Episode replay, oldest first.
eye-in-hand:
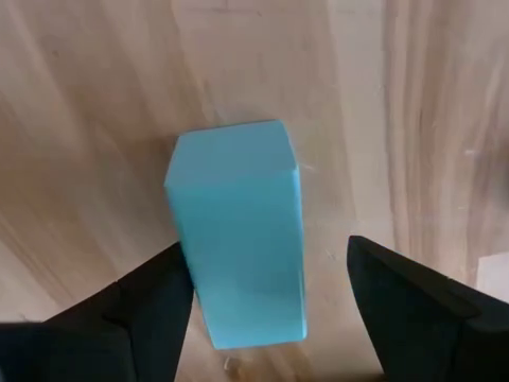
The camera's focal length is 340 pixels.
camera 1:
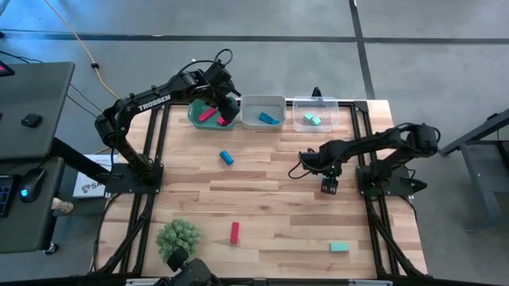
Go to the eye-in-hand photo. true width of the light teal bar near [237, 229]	0.03m
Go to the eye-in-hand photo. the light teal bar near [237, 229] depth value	0.08m
